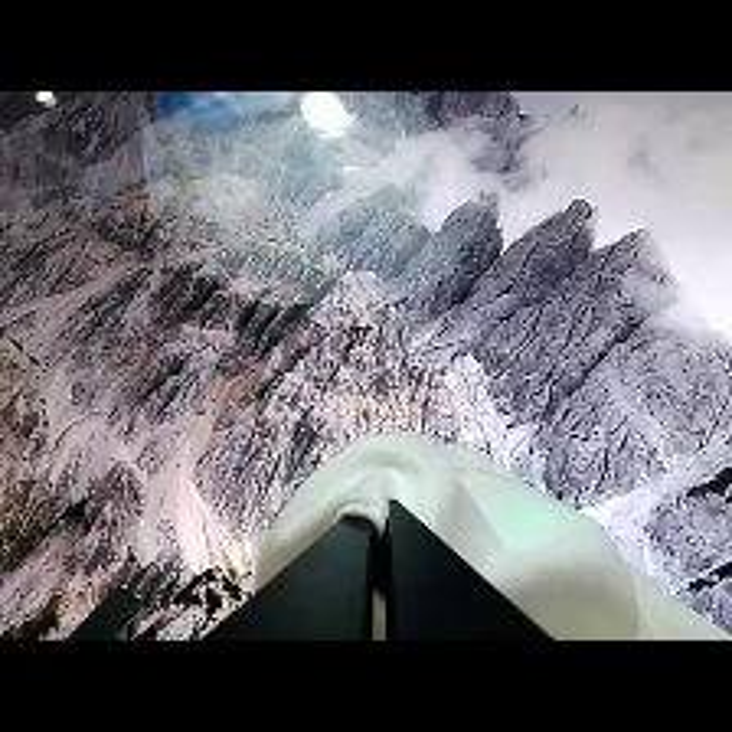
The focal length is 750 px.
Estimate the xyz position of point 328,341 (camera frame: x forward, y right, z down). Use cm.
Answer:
(53.1, 0.4, -4.5)

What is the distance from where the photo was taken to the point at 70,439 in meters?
0.554

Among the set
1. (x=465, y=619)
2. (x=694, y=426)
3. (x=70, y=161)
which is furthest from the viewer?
(x=70, y=161)

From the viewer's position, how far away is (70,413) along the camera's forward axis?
562 millimetres

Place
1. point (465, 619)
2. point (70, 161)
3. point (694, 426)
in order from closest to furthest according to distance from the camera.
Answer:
point (465, 619) < point (694, 426) < point (70, 161)

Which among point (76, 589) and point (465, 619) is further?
point (76, 589)

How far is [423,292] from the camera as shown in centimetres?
52.6

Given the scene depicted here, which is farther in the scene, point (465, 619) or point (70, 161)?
point (70, 161)

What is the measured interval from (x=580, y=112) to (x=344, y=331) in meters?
0.229

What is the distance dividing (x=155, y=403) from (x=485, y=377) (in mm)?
236

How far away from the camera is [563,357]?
488mm

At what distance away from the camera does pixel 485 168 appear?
0.545m

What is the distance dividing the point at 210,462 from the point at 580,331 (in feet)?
0.861

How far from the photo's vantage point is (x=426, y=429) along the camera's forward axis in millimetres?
492

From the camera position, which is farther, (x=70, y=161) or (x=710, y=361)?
(x=70, y=161)

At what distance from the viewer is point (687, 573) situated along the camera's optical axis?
42.8 cm

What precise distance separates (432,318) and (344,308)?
0.209 ft

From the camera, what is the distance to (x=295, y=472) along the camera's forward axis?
1.651 ft

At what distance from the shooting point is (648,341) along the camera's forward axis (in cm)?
47.8

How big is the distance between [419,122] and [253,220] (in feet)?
0.483

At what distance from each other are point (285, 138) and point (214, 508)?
300 millimetres

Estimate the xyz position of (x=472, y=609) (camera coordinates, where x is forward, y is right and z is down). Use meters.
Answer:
(0.112, 0.022, 0.031)

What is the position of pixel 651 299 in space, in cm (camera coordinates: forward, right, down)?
(48.5, 21.2, -6.9)
